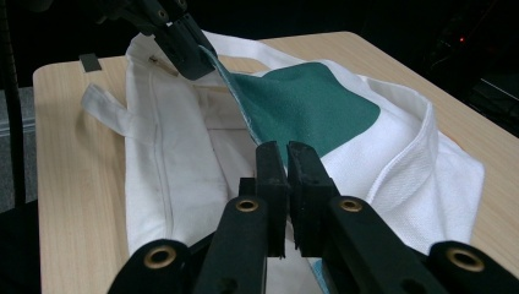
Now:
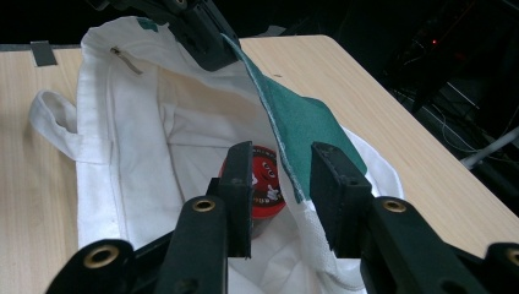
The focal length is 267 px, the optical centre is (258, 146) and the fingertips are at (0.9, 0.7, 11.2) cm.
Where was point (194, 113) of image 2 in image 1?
[226, 95]
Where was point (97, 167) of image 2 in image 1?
[143, 144]
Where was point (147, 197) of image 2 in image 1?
[189, 171]
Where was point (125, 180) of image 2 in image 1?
[168, 156]
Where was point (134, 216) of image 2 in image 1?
[176, 187]
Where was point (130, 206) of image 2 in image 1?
[172, 178]
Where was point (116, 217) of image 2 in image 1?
[160, 187]
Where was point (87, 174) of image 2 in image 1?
[134, 148]
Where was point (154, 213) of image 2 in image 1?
[196, 184]
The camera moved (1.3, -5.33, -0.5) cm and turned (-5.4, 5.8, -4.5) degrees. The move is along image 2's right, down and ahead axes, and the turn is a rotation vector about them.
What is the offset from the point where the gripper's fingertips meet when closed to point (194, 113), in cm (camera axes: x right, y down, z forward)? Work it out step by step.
In image 1: (226, 95)
Lens distortion: small
Corrected for the turn = (226, 95) rotated by (5.4, -5.8, 4.5) degrees = (202, 64)
Disparity in y = 64 − 113 = -49 px
Pixels from centre = 64 − 146 = -82 px
Depth = (focal length × move down − pixels from centre × move ahead) ÷ disparity = (267 × (-5.33) − (-82) × (-0.5)) ÷ (-49) = (-1423.11 − 41) ÷ (-49) = -1464.11 ÷ (-49) = 29.9 cm
Right of the camera ≈ -7.3 cm
Down from the camera ≈ -3.7 cm
From the fingertips = (right, down, depth) − fingertips = (-7.3, -3.7, 29.9) − (0.9, 0.7, 11.2) = (-8.2, -4.4, 18.7) cm
Would the fingertips close on that exact spot? no
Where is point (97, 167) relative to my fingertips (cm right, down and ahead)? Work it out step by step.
In image 1: (143, 144)
Lens distortion: small
Corrected for the turn = (143, 144) rotated by (5.4, -5.8, 4.5) degrees = (110, 107)
Disparity in y = 107 − 167 = -60 px
Pixels from centre = 107 − 146 = -39 px
Depth = (focal length × move down − pixels from centre × move ahead) ÷ disparity = (267 × (-5.33) − (-39) × (-0.5)) ÷ (-60) = (-1423.11 − 19.5) ÷ (-60) = -1442.61 ÷ (-60) = 24.0 cm
Right of the camera ≈ -14.7 cm
Down from the camera ≈ 1.9 cm
From the fingertips = (right, down, depth) − fingertips = (-14.7, 1.9, 24.0) − (0.9, 0.7, 11.2) = (-15.6, 1.2, 12.8) cm
Would the fingertips close on that exact spot? no
